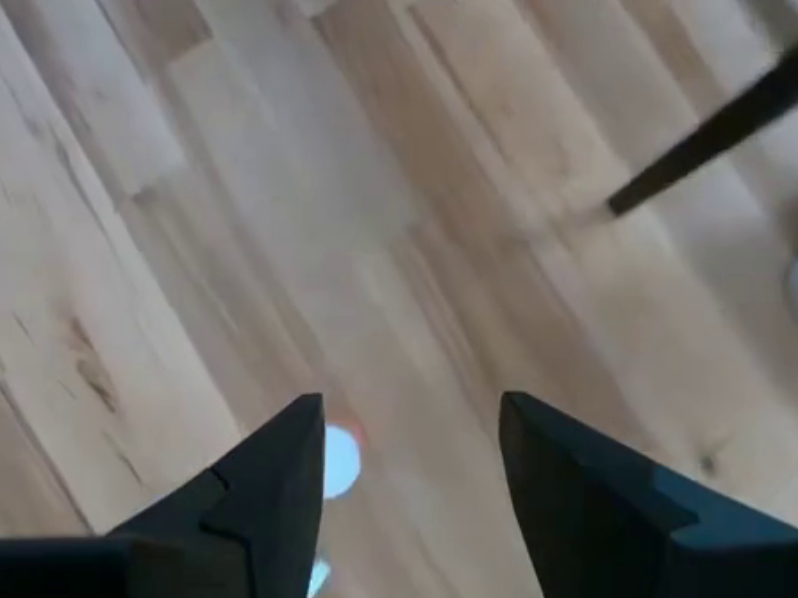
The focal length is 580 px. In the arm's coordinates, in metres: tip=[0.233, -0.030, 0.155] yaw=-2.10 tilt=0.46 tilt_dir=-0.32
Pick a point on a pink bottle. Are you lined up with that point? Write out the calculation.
Pink bottle: at (340, 461)
Going straight down, the gripper lands at: (425, 389)
Offset right in the image ≈ -0.040 m
Offset up in the image ≈ -0.034 m
Image right, in the arm's axes = (cos(yaw), sin(yaw)) = (cos(-2.10), sin(-2.10)) = (-0.505, -0.863)
Image up, in the arm's axes = (-sin(yaw), cos(yaw)) = (0.863, -0.505)
Move = offset right × image right + offset up × image up = -0.040 × (-0.505, -0.863) + (-0.034) × (0.863, -0.505) = (-0.009, 0.052) m
Target = tip + move = (0.233, -0.030) + (-0.009, 0.052) = (0.224, 0.022) m
Length of the move = √((-0.009)² + 0.052²) = 0.053 m
Lined up (within 0.02 m)? 0.053 ≥ 0.02, so no
